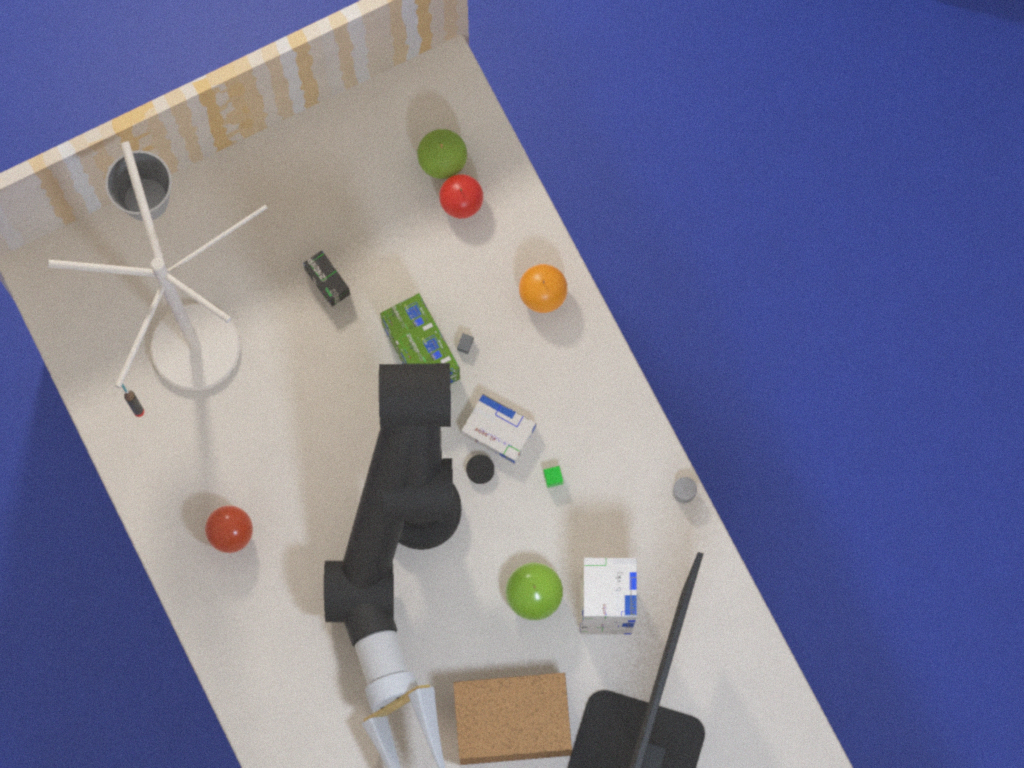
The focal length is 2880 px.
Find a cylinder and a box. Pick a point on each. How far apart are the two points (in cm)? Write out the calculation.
Cylinder: pixel (684, 490), depth ≈ 402.7 cm
Box: pixel (608, 596), depth ≈ 383.3 cm
Gap in the image plane ≈ 17.5 cm
Depth gap = 402.7 - 383.3 = 19.4 cm
Total distance = sqrt(gap in the image plane^2 + depth gap^2) = sqrt(17.5^2 + 19.4^2) = 26.1 cm
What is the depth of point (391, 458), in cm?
382.1
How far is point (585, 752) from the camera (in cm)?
396.7
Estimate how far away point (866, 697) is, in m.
4.601
